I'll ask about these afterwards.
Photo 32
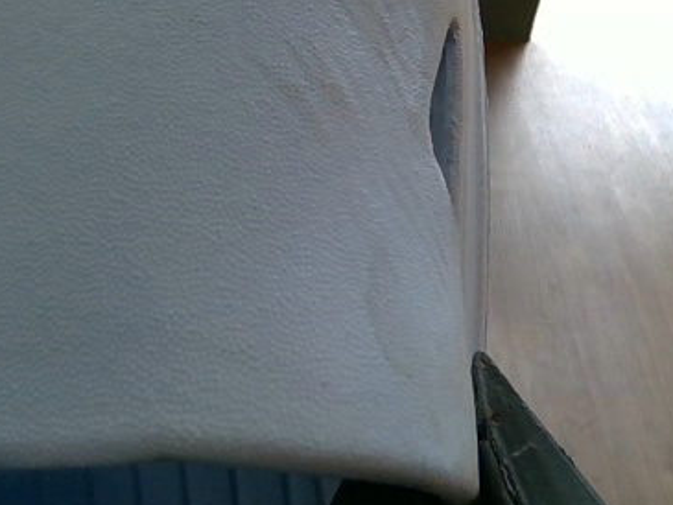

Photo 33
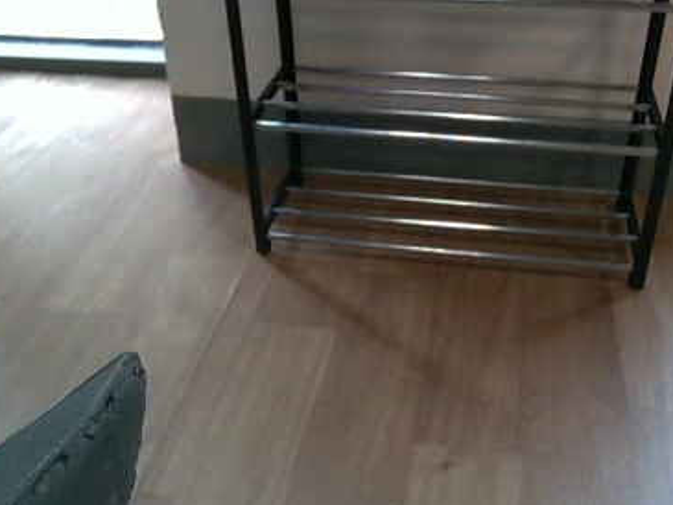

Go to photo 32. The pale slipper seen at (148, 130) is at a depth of 2.9 inches.
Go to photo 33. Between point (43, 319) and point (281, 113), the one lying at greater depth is point (281, 113).
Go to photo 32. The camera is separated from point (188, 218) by 2.8 inches.
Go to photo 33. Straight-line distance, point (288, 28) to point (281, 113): 5.2 inches.
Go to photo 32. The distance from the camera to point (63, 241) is 2.8 inches.
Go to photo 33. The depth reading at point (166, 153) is 48.8 inches.
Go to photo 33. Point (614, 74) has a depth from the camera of 38.5 inches.
